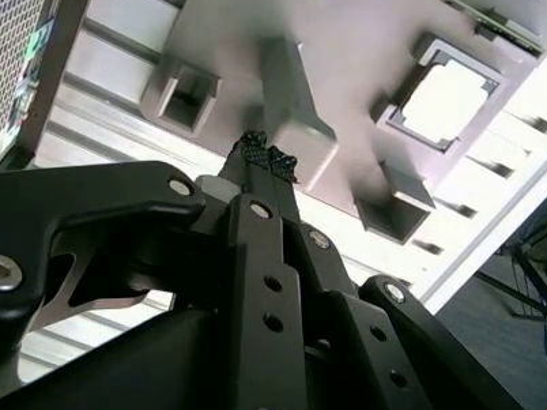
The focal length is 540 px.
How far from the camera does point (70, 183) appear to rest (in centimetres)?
9.5

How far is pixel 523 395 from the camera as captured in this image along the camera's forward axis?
1805 mm

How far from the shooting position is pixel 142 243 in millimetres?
108

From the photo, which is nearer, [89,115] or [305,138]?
[305,138]

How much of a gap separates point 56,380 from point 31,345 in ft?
1.545

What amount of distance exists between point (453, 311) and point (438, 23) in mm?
1401

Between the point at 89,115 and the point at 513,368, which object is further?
the point at 513,368

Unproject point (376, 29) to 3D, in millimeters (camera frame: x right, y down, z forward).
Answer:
(63, -110, 345)

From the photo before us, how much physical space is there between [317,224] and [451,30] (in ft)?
0.542

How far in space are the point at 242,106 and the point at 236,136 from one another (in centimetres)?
2.3

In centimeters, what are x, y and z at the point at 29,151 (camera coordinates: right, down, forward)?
(-17.0, -3.7, 36.0)

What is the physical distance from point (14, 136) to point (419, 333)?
0.314m

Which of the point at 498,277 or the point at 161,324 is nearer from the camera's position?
the point at 161,324

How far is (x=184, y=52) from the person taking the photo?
34.6 cm

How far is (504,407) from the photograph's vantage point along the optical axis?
98 millimetres

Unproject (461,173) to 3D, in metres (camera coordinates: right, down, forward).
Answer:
(0.137, -0.023, 0.411)

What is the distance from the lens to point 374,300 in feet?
0.389

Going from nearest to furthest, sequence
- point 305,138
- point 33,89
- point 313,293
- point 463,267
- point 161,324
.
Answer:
point 161,324 → point 313,293 → point 305,138 → point 33,89 → point 463,267

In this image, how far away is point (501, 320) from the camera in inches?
64.37

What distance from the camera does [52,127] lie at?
1.219ft

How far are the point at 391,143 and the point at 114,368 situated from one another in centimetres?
34.1

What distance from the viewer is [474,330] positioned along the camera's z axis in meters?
1.653

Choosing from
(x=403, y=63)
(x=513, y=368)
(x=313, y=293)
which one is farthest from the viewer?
(x=513, y=368)
